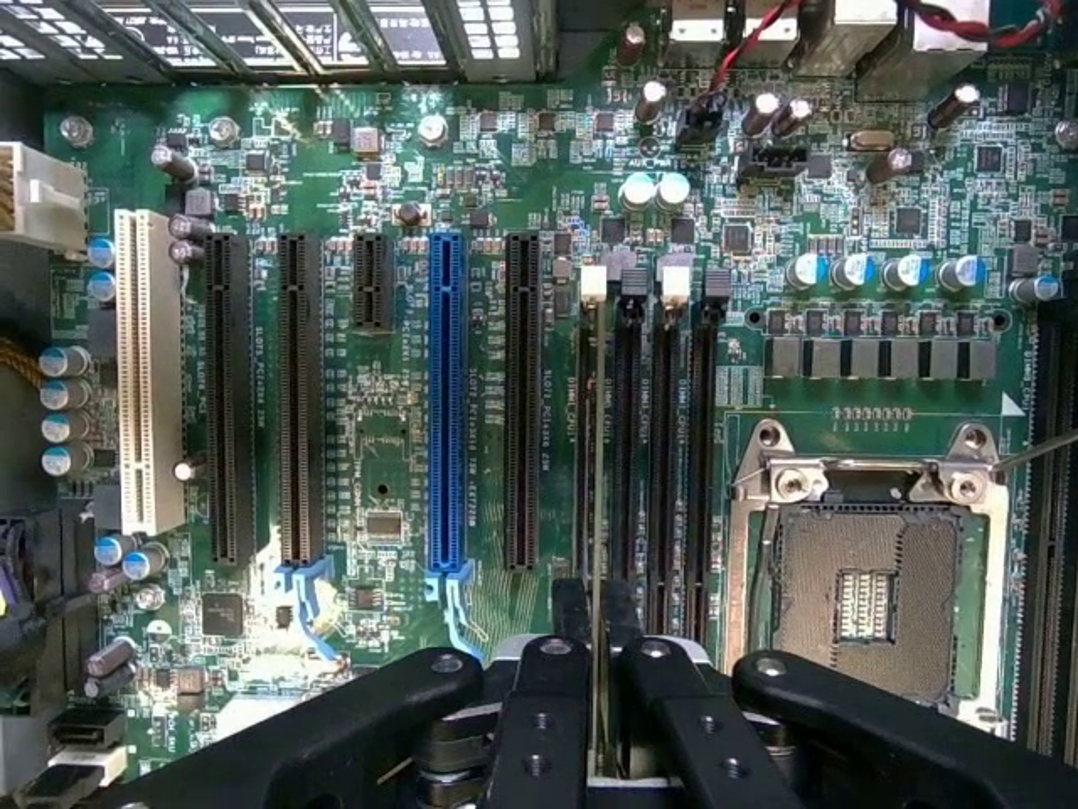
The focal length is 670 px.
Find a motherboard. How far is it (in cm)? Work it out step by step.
Pixel: (443, 349)
Edge pixels: (57, 411), (1034, 368)
Size in pixels = sqrt((1034 - 57)^2 + (411 - 368)^2) = 978 px
True size ≈ 26.8 cm
Depth = focal length * true size / size in pixels = 670 * 26.8 / 978 = 18.4 cm
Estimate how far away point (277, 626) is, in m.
0.19
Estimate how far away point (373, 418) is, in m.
0.18
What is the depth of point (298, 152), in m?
0.18
